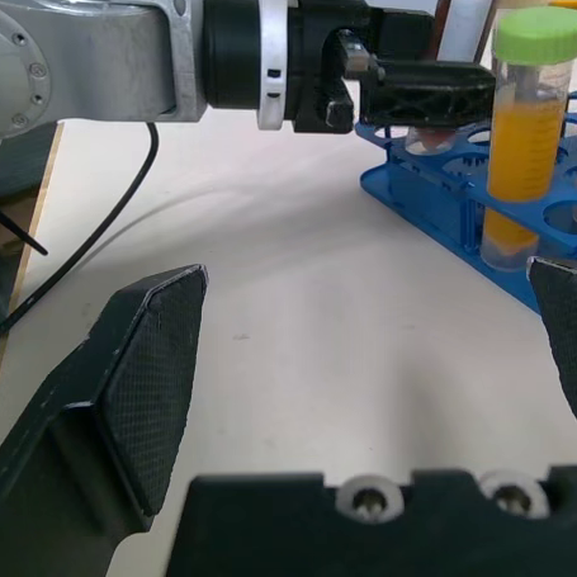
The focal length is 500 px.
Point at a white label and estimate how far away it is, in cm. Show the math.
Position in the image: (469, 6)
Endpoints: (447, 23), (482, 32)
Apparent span = √((482 − 447)² + (32 − 23)²) = 36 px
Physical span ≈ 1.7 cm
Depth = focal length × physical span / apparent span = 500 × 1.7 / 36 = 23.6 cm
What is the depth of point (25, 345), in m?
0.260
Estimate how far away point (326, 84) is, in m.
0.211
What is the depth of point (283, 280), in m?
0.268
